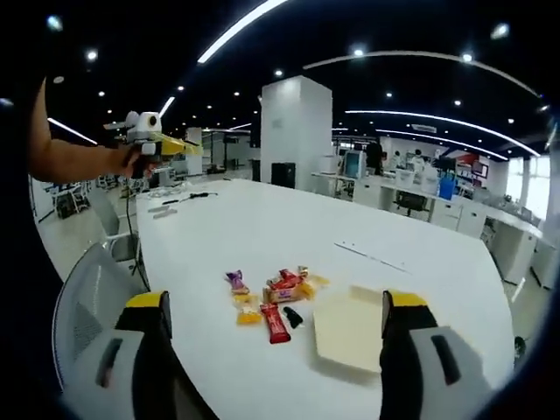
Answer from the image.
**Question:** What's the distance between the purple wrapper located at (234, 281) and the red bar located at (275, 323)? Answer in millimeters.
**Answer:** 153 millimeters

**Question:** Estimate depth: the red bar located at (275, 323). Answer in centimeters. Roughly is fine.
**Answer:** 30 centimeters

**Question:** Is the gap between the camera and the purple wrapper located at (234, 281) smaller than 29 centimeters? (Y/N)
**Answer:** N

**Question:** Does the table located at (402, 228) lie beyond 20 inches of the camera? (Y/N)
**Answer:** Y

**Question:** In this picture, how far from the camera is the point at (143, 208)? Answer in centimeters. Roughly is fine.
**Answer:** 99 centimeters

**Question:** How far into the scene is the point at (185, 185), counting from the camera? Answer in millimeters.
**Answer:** 1595 millimeters

